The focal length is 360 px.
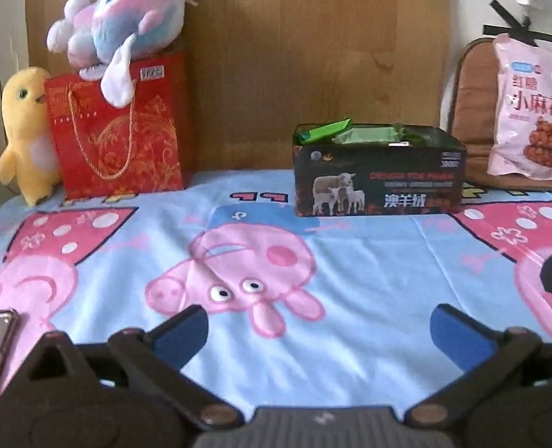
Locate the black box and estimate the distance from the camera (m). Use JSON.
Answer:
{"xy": [380, 186], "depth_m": 0.379}

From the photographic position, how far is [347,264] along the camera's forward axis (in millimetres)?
318

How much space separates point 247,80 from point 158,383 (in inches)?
20.47

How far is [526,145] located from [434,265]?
32.3cm

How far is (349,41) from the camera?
1.562 ft

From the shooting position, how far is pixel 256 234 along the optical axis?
37.4 cm

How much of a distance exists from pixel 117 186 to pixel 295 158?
283 millimetres

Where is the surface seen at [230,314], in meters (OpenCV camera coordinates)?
(-0.037, 0.071, 0.272)

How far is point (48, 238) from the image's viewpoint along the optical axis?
39.2 centimetres

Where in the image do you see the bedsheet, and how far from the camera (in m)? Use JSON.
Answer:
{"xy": [363, 274], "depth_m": 0.304}

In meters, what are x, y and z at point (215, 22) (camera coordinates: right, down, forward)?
(-0.102, -0.306, 0.475)

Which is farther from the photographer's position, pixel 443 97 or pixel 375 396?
pixel 443 97

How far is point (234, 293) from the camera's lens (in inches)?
11.59

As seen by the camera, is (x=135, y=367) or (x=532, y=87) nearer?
(x=135, y=367)

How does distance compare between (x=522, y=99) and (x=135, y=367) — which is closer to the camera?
(x=135, y=367)

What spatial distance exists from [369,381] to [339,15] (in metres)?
0.481

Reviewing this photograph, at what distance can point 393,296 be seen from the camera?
27.5 centimetres

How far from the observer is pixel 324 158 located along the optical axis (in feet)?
1.213

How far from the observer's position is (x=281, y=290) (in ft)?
0.967
